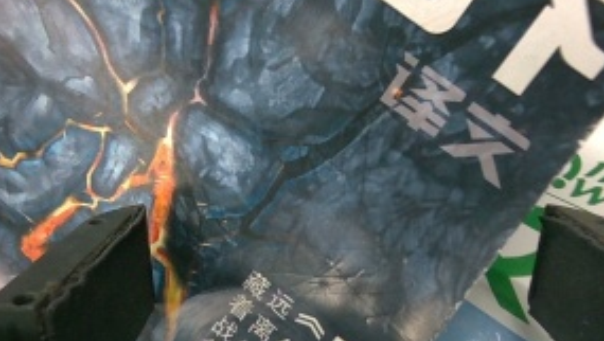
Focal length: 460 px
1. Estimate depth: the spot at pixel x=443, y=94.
9.1 centimetres
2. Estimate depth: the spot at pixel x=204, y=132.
10.8 centimetres
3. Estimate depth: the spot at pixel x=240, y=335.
9.9 centimetres
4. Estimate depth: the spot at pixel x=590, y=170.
12.4 centimetres
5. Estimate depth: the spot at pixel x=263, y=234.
10.3 centimetres
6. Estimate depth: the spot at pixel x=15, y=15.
11.7 centimetres
